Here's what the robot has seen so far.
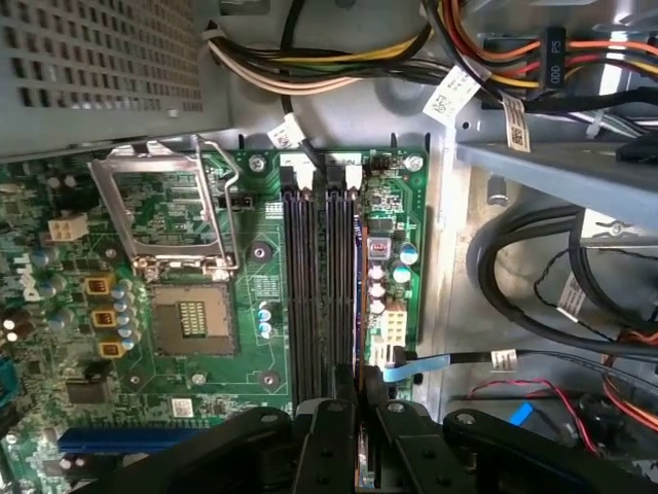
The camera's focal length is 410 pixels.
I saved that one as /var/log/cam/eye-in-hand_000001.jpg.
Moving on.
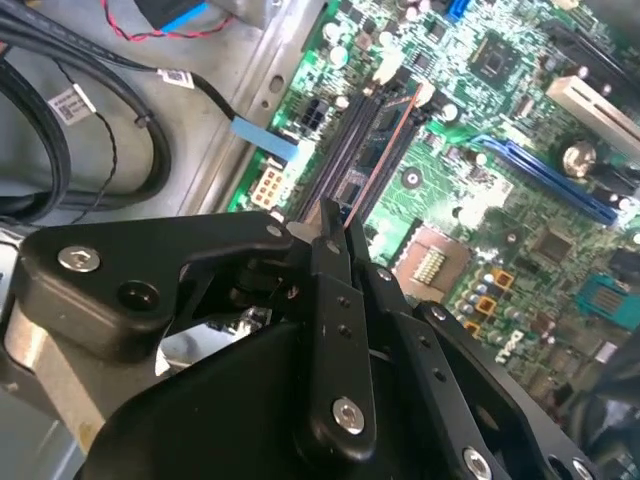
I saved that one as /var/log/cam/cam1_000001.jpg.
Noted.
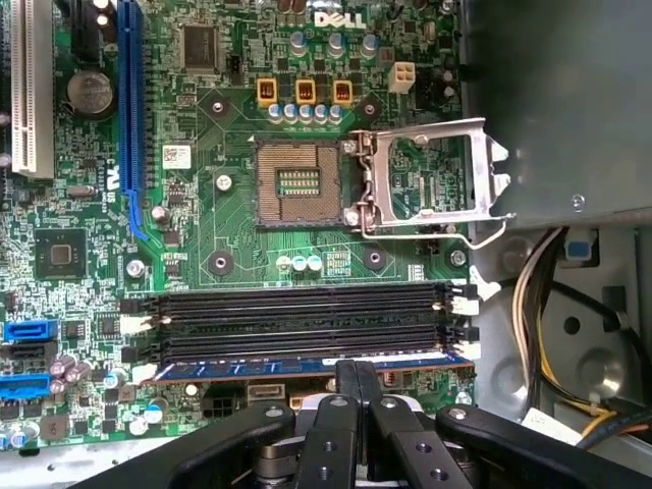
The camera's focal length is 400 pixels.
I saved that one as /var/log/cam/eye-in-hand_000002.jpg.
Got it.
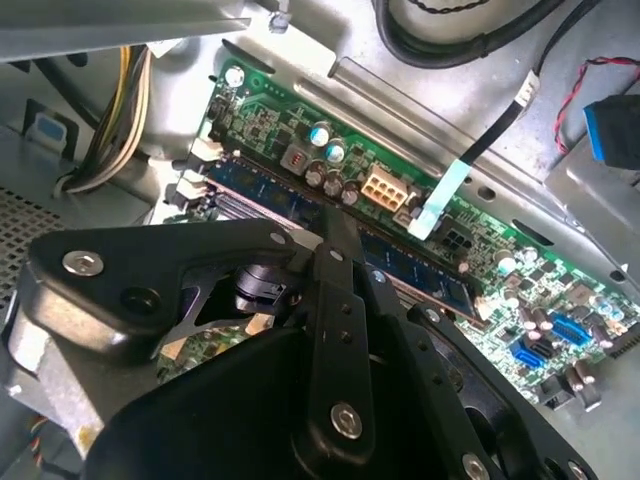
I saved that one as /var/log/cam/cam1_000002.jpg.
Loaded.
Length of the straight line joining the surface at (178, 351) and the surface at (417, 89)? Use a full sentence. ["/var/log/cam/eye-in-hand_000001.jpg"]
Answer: The real-world distance between the surface at (178, 351) and the surface at (417, 89) is approximately 180 mm.
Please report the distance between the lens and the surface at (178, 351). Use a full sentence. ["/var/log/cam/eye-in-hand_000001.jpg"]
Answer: The range from the camera to the surface at (178, 351) is 217 mm.
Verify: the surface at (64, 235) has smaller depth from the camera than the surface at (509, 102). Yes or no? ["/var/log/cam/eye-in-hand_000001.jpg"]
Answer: no
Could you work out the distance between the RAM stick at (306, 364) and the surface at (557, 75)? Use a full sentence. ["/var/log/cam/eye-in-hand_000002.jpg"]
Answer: The segment joining the RAM stick at (306, 364) and the surface at (557, 75) has a length of 156 mm.
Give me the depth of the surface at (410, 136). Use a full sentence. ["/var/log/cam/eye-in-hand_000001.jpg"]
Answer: The image puts the surface at (410, 136) at a depth of 192 mm.
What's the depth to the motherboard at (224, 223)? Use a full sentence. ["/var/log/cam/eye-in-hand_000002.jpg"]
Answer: Looking through the camera, the motherboard at (224, 223) is about 193 mm away.
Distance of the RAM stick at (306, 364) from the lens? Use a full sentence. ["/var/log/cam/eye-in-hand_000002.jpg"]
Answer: The distance from the camera to the RAM stick at (306, 364) is 183 mm.
